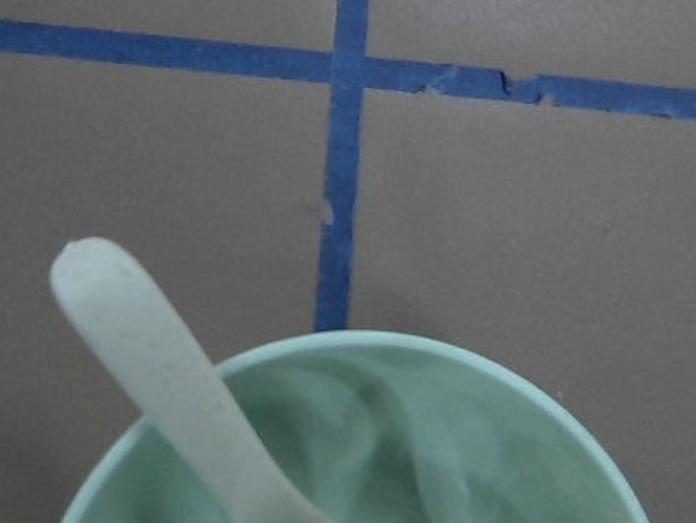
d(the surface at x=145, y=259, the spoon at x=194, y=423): 68 mm
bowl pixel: x=436, y=423
